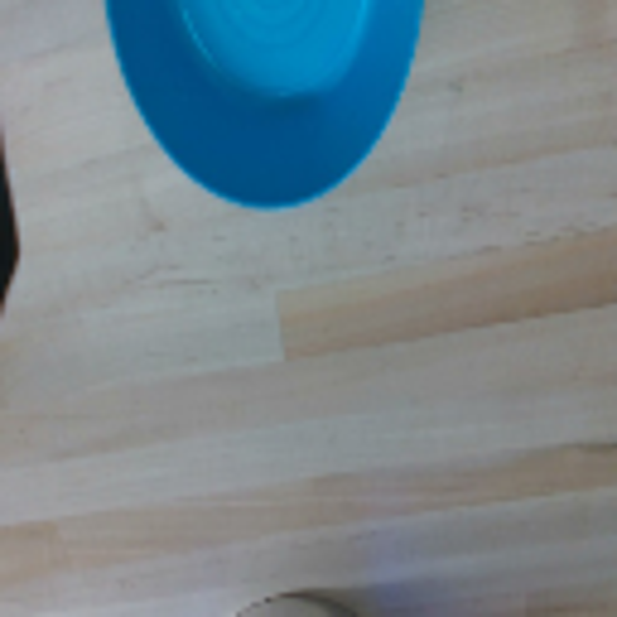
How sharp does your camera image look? Somewhat blurry and low-resolution
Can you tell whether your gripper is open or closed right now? No, the view doesn't show it clearly
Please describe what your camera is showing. A blue, rimmed, dish-like object is partly in view at the top of a light wooden surface, with a dark shape at the left edge and a small rounded object at the bottom edge.
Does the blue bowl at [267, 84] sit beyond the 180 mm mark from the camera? yes
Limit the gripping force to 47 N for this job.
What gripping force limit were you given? 47 N
